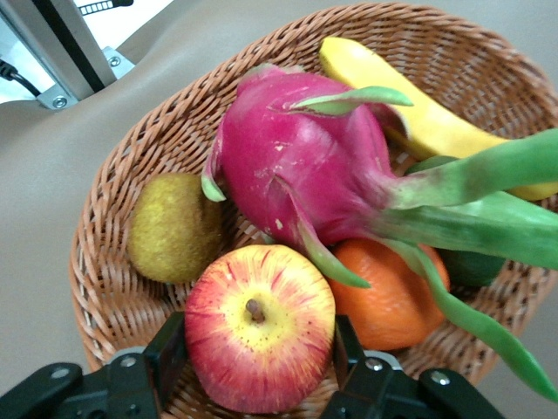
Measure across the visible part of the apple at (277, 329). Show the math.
Actual span ≈ 6.3 cm
Edges: (185, 329), (333, 329)
Span in pixels = 333 − 185 = 148 px
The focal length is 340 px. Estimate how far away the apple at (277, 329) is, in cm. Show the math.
Depth = focal length × actual span ÷ span in pixels = 340 × 6.3 ÷ 148 = 14.5 cm
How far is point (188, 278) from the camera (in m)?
0.200
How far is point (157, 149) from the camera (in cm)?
22.2
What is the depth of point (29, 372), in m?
0.221
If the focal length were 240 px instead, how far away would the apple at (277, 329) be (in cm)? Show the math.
Depth = focal length × actual span ÷ span in pixels = 240 × 6.3 ÷ 148 = 10.2 cm
